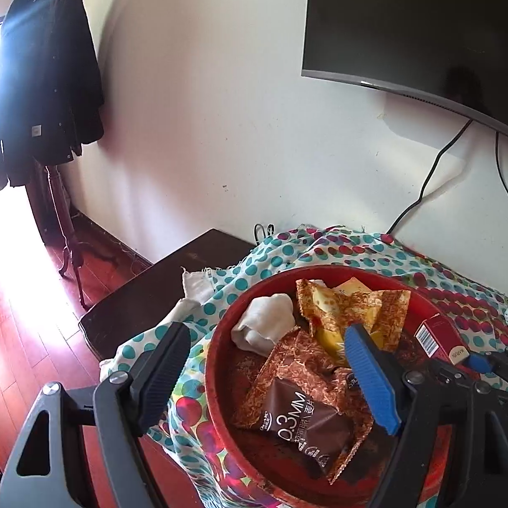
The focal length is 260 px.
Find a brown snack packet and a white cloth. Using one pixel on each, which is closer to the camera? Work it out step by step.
Brown snack packet: pixel (299, 361), depth ≈ 20.8 cm
White cloth: pixel (267, 319), depth ≈ 26.5 cm
Depths: 20.8 < 26.5
Answer: brown snack packet
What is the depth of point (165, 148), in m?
0.750
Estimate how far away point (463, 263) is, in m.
0.428
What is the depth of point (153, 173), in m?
0.839
